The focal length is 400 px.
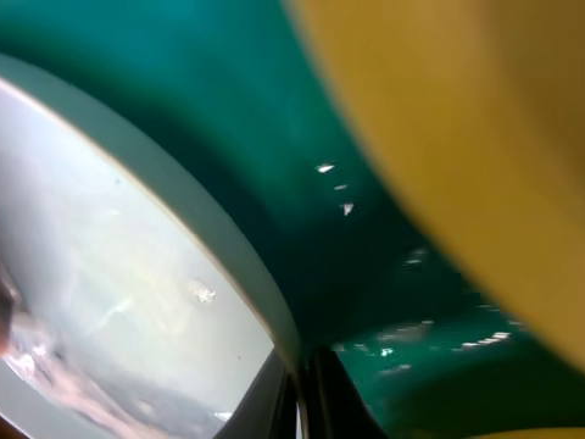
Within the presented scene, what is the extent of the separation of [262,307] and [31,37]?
0.084 metres

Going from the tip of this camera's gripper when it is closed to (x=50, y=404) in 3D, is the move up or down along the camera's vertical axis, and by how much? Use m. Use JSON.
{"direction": "down", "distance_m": 0.044}

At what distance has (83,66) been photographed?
0.092m

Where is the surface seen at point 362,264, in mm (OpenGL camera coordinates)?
(16, -10, -89)

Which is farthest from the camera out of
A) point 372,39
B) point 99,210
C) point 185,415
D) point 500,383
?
point 185,415

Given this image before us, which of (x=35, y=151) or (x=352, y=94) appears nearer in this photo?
(x=352, y=94)

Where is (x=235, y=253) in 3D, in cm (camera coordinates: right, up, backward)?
(-1.4, -0.8, -9.6)

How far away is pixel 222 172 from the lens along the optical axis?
90mm

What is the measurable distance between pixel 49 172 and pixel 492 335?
12.1 cm

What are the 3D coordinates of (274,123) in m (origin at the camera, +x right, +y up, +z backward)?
(-0.004, 0.019, -0.080)

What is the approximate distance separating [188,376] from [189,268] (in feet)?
0.154

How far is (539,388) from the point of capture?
8.7 cm

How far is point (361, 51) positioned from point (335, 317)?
61mm

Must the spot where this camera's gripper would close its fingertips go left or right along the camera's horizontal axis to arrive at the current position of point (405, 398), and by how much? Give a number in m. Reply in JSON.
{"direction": "right", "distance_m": 0.027}

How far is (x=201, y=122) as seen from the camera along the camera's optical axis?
0.086 metres

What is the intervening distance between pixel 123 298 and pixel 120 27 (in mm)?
80

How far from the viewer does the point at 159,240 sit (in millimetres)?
107

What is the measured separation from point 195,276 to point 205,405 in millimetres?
57

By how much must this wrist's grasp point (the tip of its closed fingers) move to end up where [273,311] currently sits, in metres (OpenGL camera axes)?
(-0.006, 0.012, -0.001)

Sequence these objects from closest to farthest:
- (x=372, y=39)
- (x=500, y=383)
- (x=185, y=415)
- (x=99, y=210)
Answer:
(x=372, y=39), (x=500, y=383), (x=99, y=210), (x=185, y=415)

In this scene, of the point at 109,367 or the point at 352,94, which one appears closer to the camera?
the point at 352,94

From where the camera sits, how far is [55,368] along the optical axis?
0.160 meters

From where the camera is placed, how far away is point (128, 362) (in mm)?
142

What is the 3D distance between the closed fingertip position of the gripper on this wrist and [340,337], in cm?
1.3

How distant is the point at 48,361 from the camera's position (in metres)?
0.159

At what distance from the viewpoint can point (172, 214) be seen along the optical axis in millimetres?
96

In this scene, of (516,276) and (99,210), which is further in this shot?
(99,210)
